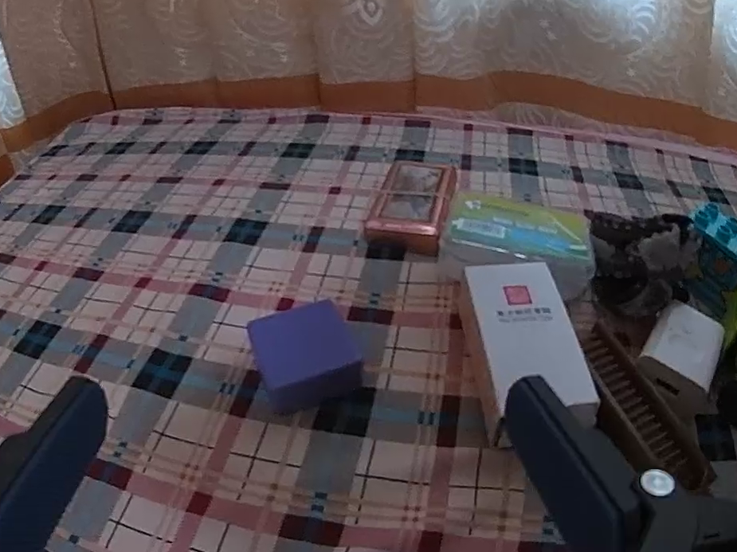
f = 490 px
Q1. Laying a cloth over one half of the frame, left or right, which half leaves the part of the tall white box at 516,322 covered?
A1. Right.

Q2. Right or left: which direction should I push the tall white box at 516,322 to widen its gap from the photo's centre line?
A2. Right.

